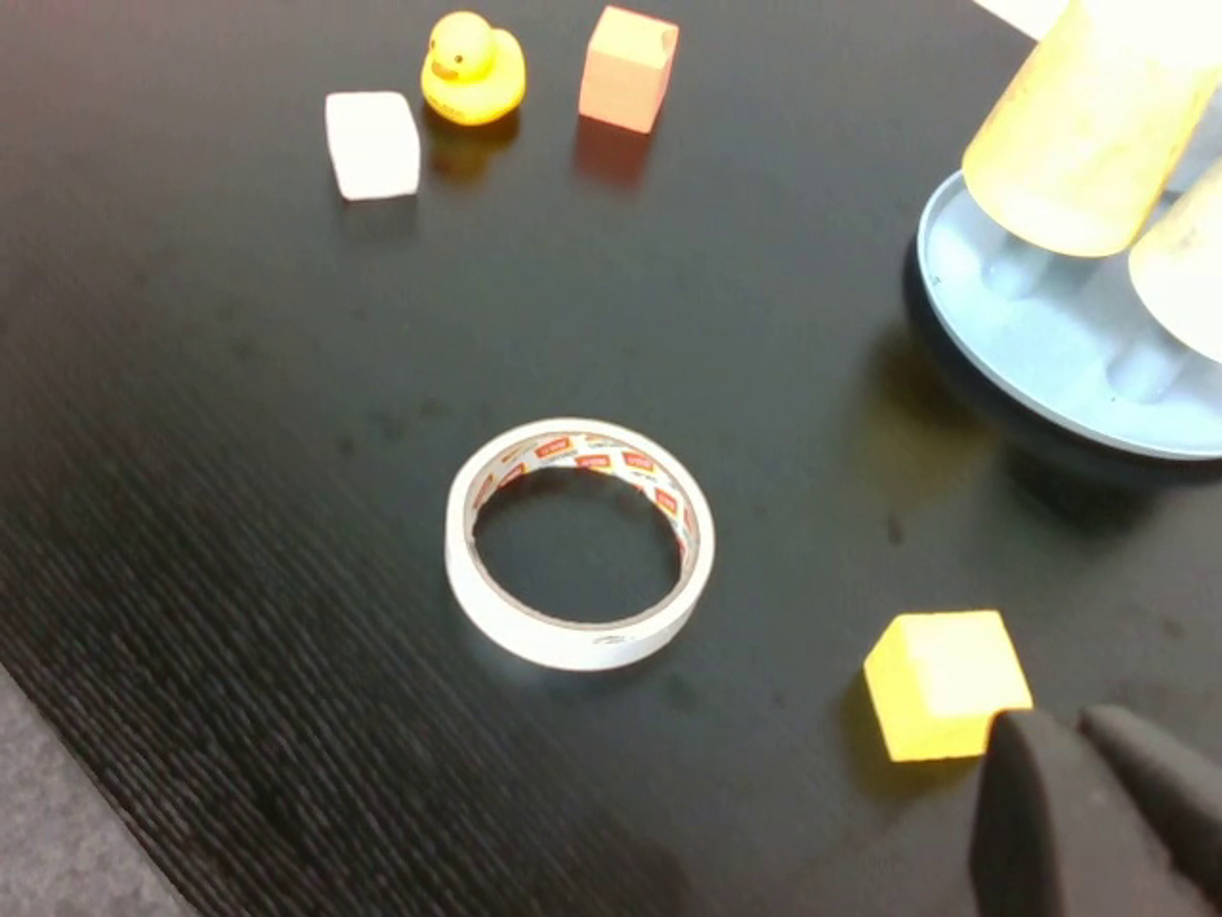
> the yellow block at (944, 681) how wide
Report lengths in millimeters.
Approximately 46mm
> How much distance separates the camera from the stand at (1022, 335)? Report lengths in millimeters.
Approximately 476mm
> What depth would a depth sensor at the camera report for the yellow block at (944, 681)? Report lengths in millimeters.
Approximately 343mm
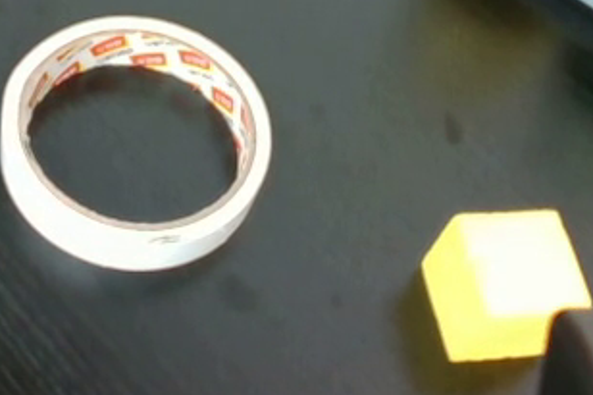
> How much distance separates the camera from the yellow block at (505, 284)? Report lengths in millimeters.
Approximately 343mm
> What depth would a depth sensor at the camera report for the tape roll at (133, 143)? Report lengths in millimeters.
Approximately 387mm
